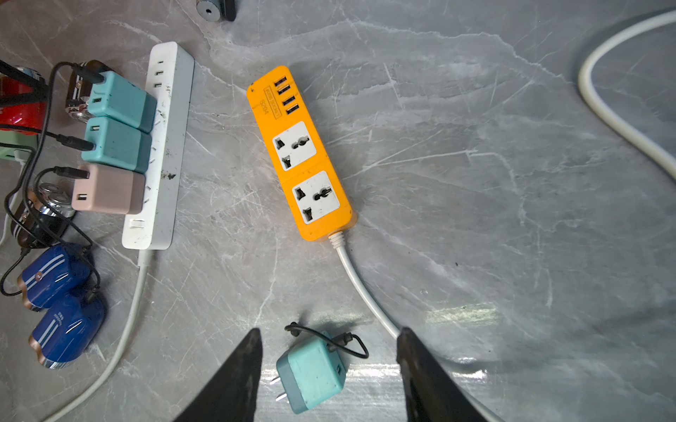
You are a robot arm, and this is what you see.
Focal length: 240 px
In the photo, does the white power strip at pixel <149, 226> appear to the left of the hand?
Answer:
Yes.
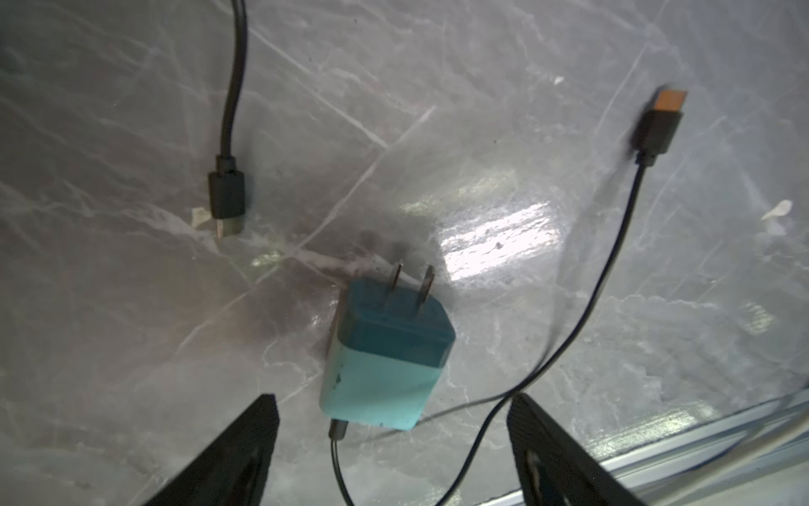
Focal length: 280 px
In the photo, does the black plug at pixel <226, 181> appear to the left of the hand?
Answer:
Yes.
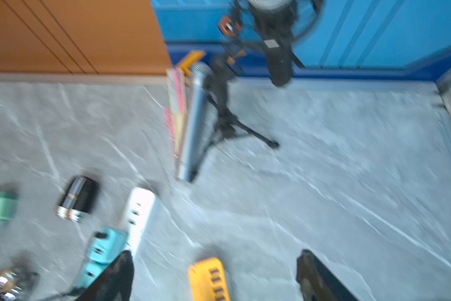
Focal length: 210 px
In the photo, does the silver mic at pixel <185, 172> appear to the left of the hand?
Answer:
Yes.
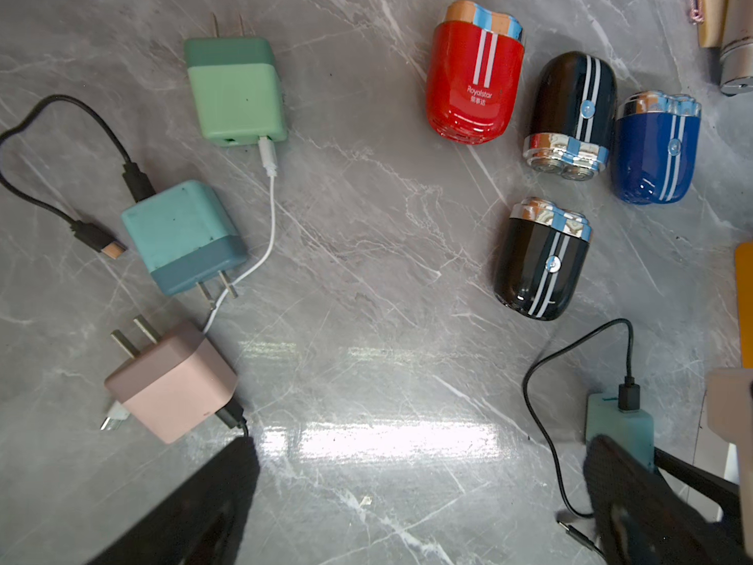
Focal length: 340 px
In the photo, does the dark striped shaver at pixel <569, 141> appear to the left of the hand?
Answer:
No.
